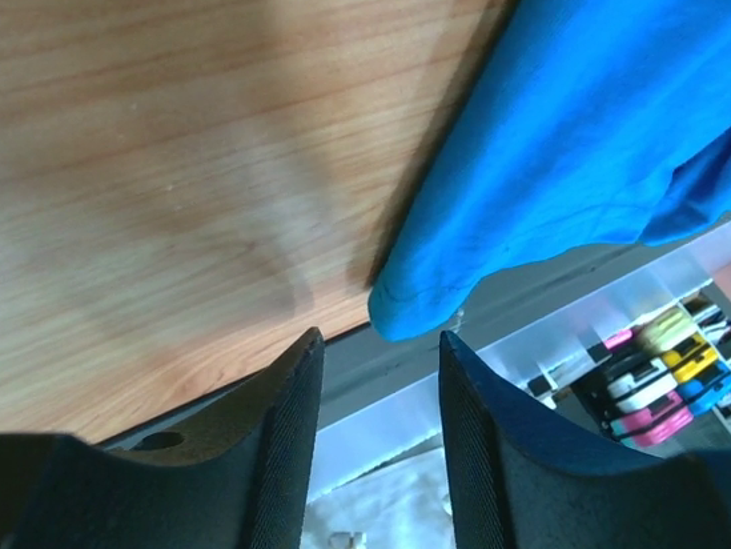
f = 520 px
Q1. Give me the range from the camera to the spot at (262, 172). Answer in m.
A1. About 0.094 metres from the camera.

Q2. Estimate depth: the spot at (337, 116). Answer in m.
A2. I'd say 0.090 metres.

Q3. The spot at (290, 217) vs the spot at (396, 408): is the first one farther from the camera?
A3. No.

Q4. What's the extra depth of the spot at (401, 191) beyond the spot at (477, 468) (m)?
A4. Something like 0.040 metres.

